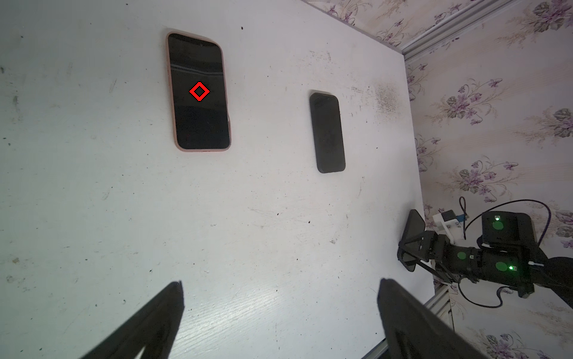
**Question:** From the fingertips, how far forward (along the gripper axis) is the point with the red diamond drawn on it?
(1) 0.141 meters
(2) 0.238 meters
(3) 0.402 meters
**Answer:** (2) 0.238 meters

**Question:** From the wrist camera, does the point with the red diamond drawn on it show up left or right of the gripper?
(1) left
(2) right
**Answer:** (1) left

